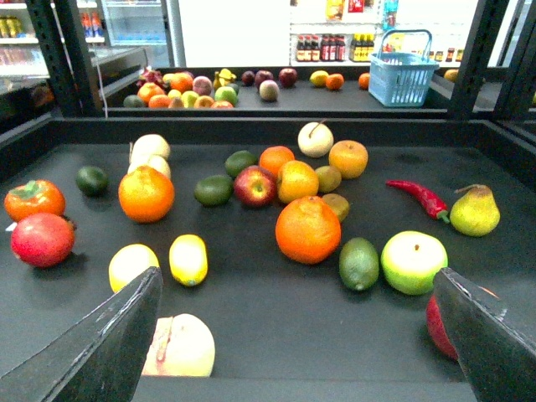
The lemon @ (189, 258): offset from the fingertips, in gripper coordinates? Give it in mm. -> left 122 mm, down 240 mm, forward 304 mm
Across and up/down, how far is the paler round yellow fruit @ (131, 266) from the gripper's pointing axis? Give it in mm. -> left 195 mm, down 229 mm
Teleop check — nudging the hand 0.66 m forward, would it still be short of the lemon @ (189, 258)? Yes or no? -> no
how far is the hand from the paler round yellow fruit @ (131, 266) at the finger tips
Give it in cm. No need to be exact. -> around 41 cm
